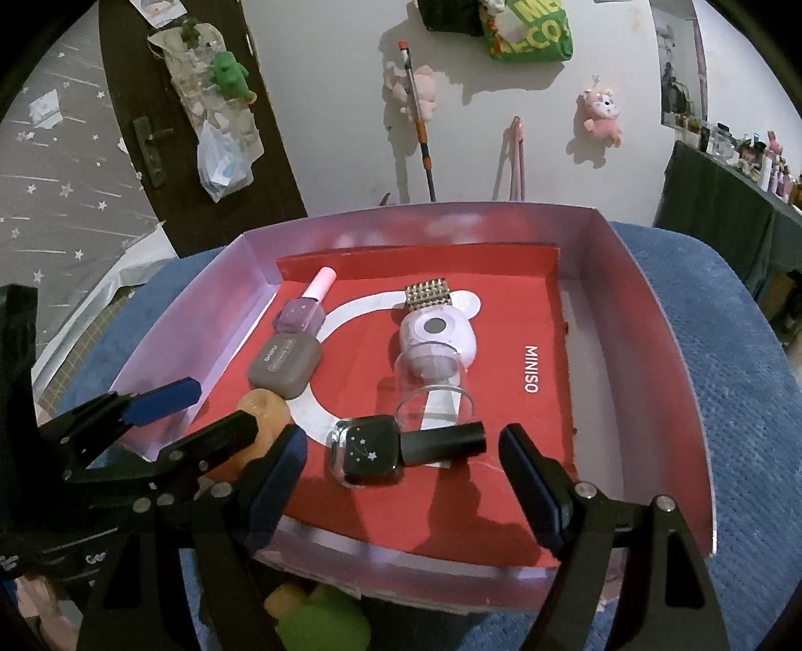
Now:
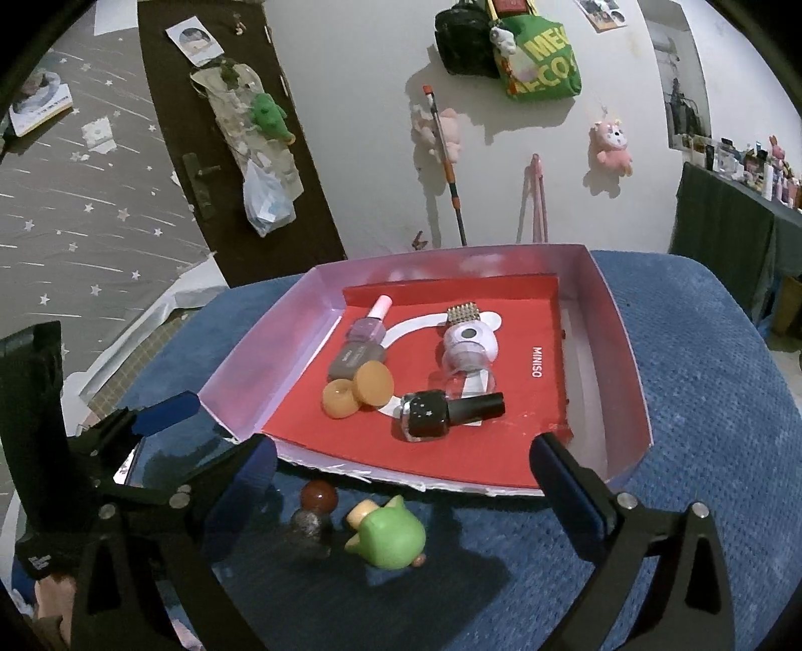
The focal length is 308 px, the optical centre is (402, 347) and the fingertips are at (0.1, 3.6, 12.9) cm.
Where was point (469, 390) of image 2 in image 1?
[434, 410]
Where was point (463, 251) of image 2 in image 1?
[432, 209]
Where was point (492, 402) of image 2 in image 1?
[467, 438]
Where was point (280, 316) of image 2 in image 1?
[202, 294]
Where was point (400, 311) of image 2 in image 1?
[346, 288]
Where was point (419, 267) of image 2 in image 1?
[374, 230]
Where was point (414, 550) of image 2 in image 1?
out of view
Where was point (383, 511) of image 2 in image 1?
[304, 608]
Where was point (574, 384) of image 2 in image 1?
[582, 404]
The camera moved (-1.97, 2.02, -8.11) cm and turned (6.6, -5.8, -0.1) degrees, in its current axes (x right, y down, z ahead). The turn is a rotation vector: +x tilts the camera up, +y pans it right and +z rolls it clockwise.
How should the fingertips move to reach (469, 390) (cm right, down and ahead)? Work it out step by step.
In image 1: (434, 410)
Lens distortion: small
Without the rotation = (434, 410) rotated by (-6.6, 5.8, 0.1) degrees = (467, 450)
Parallax in y = 450 - 390 = 60 px
Pixels from centre = 450 - 347 = 103 px
Depth = (focal length * move down - pixels from centre * move ahead) / parallax = (308 * 2.02 - 103 * (-8.11)) / 60 = (622.16 - (-835.33)) / 60 = 1457.49 / 60 = 24.3 cm
Right of the camera = (x - centre x) * depth / focal length = (469 - 402) * 24.3 / 308 = 5.3 cm
Down from the camera = (y - centre y) * depth / focal length = (390 - 347) * 24.3 / 308 = 3.4 cm
From the fingertips = (right, down, depth) - fingertips = (5.3, 3.4, 24.3) - (0.1, 3.6, 12.9) = (5.2, -0.2, 11.4) cm
If I closed now, would that point be between the fingertips? no
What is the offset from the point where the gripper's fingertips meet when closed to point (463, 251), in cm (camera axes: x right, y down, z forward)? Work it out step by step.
In image 1: (432, 209)
Lens distortion: small
Without the rotation = (432, 209) rotated by (-6.6, 5.8, 0.1) degrees = (462, 248)
Parallax in y = 248 - 251 = -3 px, too small to triangulate
Estimated depth ≈ 30.1 cm
Right of the camera ≈ 6.4 cm
Down from the camera ≈ -9.9 cm
From the fingertips = (right, down, depth) - fingertips = (6.4, -9.9, 30.1) - (0.1, 3.6, 12.9) = (6.3, -13.5, 17.2) cm
If I closed now, would that point be between the fingertips? no
